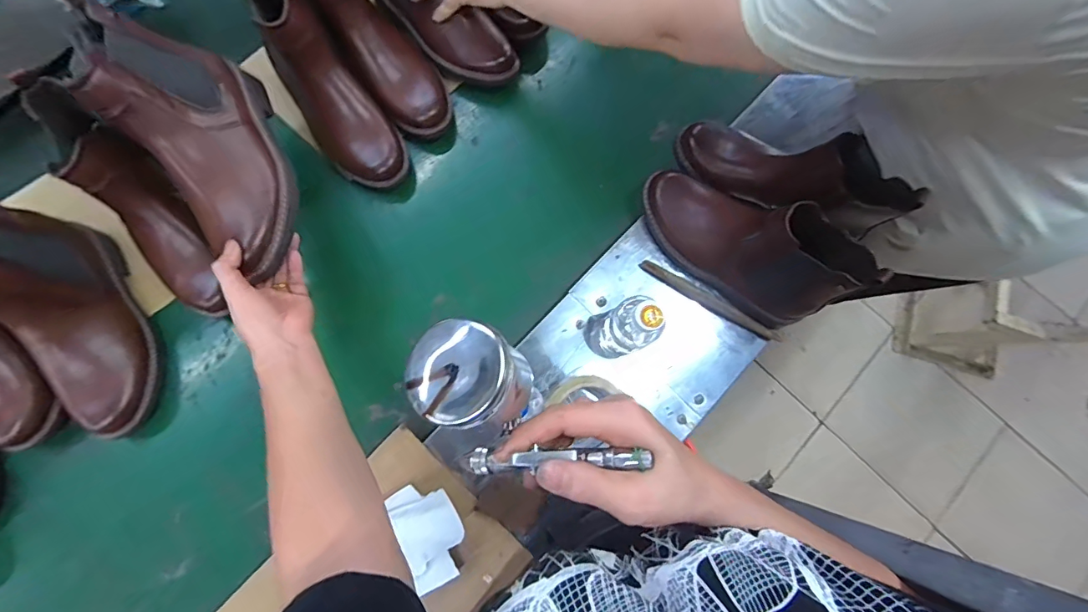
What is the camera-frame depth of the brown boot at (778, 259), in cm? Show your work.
Opposite edges: (655, 172), (835, 300)
True span parallel to the image plane: about 25.6 cm
Apparent span = sqrt((835 - 655)^2 + (300 - 172)^2) = 221 px
Focal length: about 480 px
Distance = focal length * true span / apparent span = 480 * 25.6 / 221 = 55.6 cm
